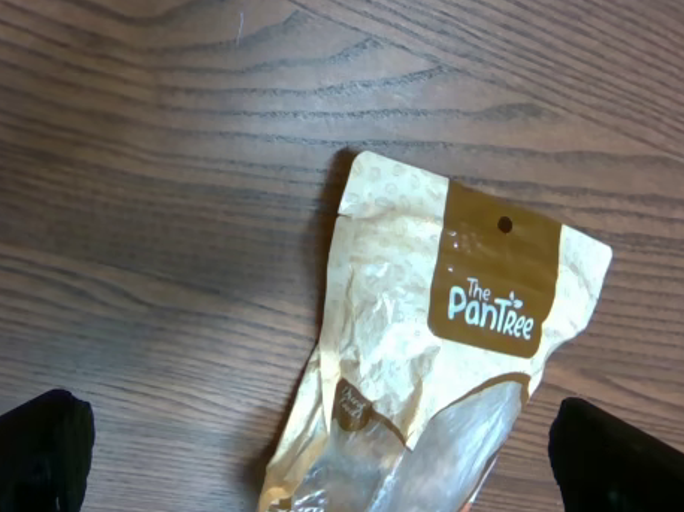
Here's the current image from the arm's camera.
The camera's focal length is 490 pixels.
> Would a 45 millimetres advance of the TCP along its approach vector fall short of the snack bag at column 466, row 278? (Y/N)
Y
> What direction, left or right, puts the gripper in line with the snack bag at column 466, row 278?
Right
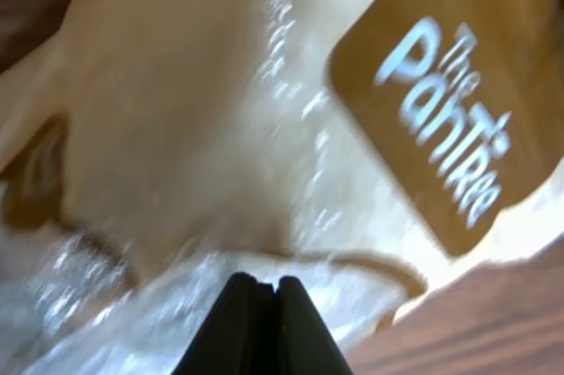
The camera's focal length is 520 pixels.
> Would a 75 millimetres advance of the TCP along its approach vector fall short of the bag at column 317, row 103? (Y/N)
N
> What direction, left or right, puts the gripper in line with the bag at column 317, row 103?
Right
